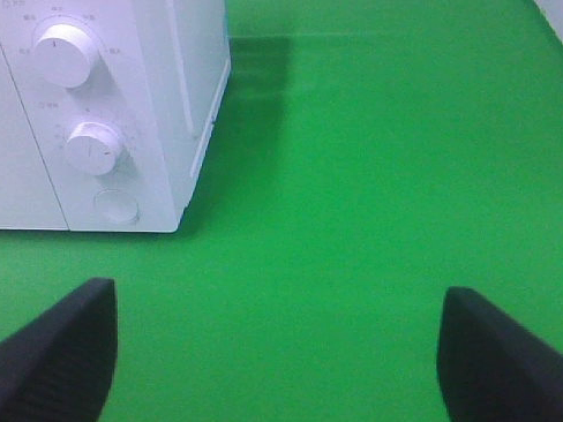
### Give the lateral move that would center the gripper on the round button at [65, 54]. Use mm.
131 millimeters to the left

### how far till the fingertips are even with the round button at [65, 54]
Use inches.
Approximately 10.5 inches

